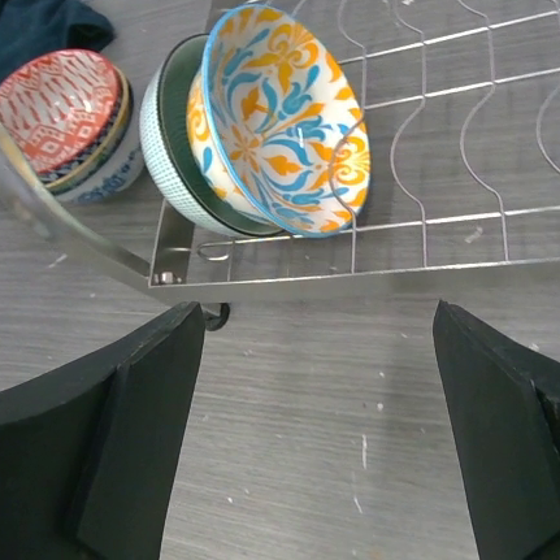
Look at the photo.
The sideways correction needed to align the end effector with the red-patterned bowl seen at x=55, y=104 is 8.8 in left.
The z-distance from the camera to the red-patterned bowl seen at x=55, y=104 is 16.7 in.
Relative to my fingers, the yellow-and-blue floral bowl seen at x=272, y=101 is on my left.
